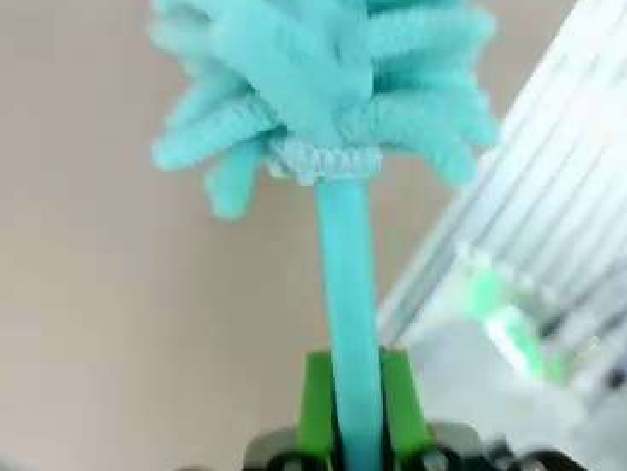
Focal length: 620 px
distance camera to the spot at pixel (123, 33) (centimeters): 36.1
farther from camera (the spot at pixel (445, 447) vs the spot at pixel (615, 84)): spot at pixel (615, 84)
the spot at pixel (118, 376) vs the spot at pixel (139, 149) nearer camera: spot at pixel (139, 149)
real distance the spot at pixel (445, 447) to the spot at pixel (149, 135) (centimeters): 32.2
